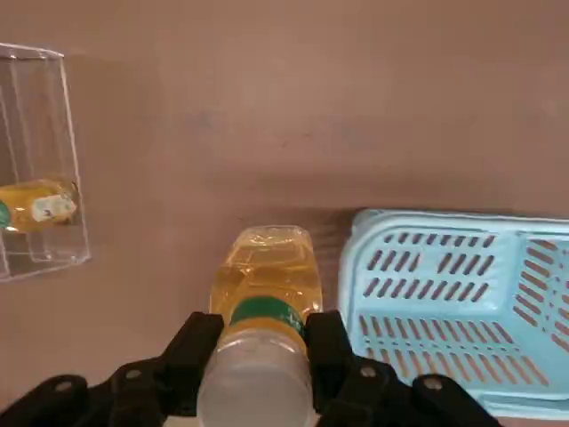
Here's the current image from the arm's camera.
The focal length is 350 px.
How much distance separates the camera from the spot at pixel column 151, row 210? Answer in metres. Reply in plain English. Approximately 0.538 m.
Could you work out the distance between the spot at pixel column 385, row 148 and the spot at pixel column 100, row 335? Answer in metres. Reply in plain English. It's about 0.571 m.
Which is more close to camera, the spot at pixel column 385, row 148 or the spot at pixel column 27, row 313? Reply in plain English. Pretty sure it's the spot at pixel column 385, row 148.
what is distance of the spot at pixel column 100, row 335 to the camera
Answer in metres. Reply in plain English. I'd say 0.599 m.
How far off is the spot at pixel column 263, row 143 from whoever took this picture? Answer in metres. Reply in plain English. 0.506 m or so.
